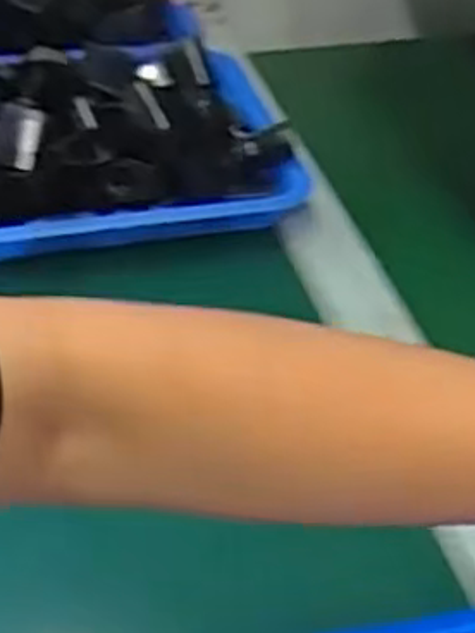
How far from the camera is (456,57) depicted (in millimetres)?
1030

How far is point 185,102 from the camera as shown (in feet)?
2.773

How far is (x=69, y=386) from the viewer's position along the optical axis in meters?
0.332

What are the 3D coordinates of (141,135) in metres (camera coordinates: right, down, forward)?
(-0.068, -0.127, 0.761)

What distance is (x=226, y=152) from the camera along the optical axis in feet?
2.526

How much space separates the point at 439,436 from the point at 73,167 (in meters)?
0.451

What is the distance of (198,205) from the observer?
708mm

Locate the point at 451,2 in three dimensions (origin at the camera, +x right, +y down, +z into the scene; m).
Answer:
(0.249, -0.363, 1.278)

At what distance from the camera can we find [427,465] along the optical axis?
333 mm

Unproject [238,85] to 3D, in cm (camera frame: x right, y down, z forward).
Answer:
(0.0, -19.0, 89.6)

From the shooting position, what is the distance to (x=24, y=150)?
2.372 ft

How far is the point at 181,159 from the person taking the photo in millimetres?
756

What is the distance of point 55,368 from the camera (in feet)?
1.083
